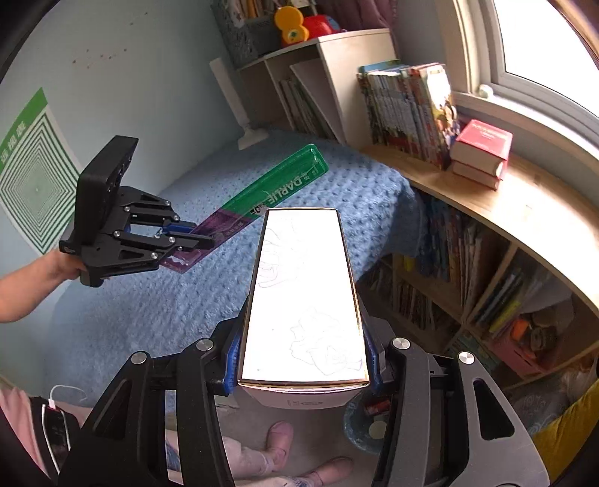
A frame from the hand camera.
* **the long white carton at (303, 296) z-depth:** 9.6 centimetres.
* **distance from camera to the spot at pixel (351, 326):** 8.4 centimetres.
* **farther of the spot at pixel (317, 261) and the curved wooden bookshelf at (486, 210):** The curved wooden bookshelf at (486, 210).
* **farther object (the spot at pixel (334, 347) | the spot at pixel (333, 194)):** The spot at pixel (333, 194).
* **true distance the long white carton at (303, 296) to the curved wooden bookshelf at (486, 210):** 38.0 centimetres.
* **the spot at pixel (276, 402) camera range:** 8.1 centimetres.
